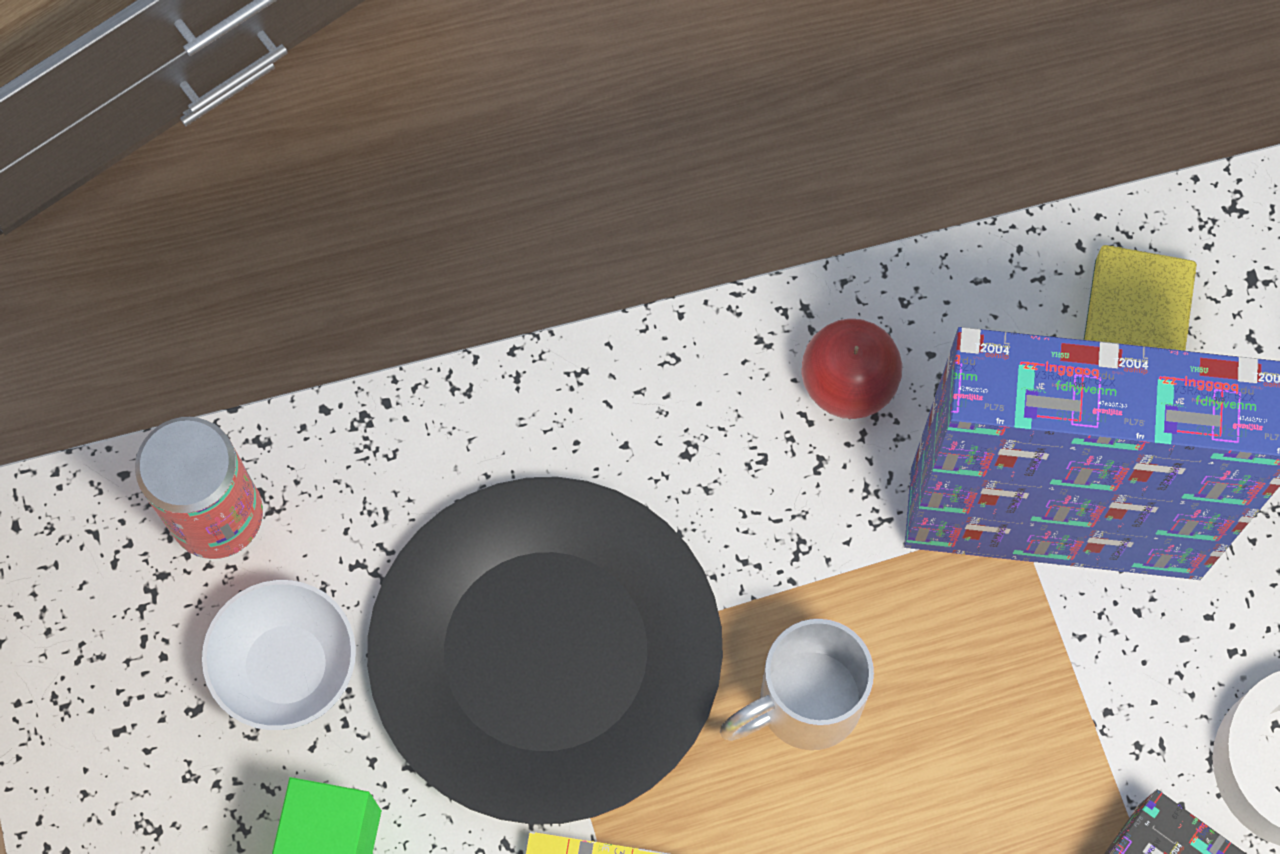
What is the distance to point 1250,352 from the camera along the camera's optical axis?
5.582 feet

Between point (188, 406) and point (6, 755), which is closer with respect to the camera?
point (6, 755)

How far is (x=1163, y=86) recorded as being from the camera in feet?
8.731

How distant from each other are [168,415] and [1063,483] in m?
1.315

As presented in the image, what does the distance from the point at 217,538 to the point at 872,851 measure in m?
0.488

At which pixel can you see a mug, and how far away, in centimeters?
(809,686), 162.2 centimeters

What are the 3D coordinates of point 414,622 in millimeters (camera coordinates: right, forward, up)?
(-155, 1632, -134)

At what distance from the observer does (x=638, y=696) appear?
1.620 m

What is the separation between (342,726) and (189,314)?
3.465ft

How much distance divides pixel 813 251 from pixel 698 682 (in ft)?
3.487

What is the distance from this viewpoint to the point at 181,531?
1593 millimetres

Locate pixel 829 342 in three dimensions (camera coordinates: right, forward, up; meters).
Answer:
(0.131, 1.642, 0.058)

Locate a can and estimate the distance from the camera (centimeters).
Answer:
(199, 487), 154.7 centimeters

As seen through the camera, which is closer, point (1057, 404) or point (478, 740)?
point (1057, 404)

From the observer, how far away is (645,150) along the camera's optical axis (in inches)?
103.97

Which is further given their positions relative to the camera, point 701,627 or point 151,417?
point 151,417

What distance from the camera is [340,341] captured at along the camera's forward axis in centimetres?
257.2

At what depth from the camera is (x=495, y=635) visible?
163.5cm

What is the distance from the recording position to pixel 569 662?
1.629 meters
